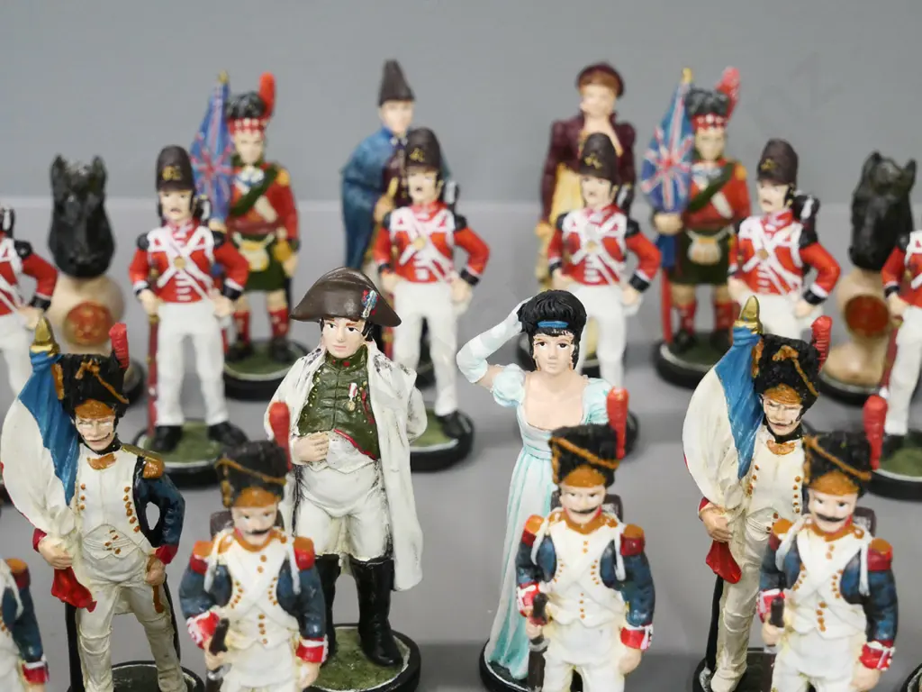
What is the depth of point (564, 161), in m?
0.46
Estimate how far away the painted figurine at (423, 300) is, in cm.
48.2
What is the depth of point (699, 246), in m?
0.51
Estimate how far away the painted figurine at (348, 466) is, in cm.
32.8
